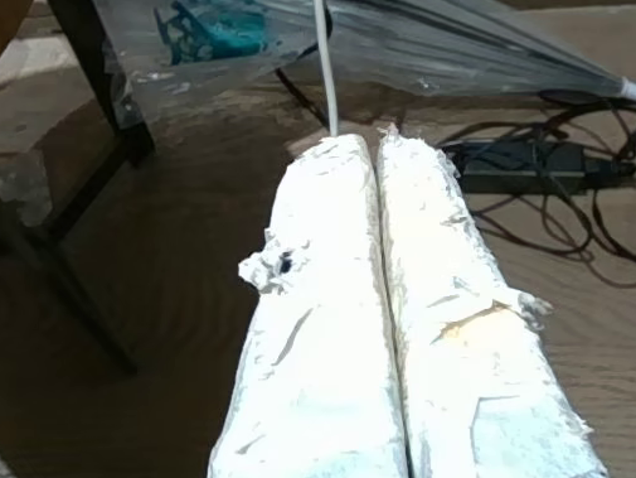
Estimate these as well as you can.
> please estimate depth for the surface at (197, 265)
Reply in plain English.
The surface at (197, 265) lies at roughly 745 mm from the camera.
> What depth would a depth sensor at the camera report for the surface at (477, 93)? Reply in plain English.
Along the camera's viewing axis, the surface at (477, 93) is 771 mm out.
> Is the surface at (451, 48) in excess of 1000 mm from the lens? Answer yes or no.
no
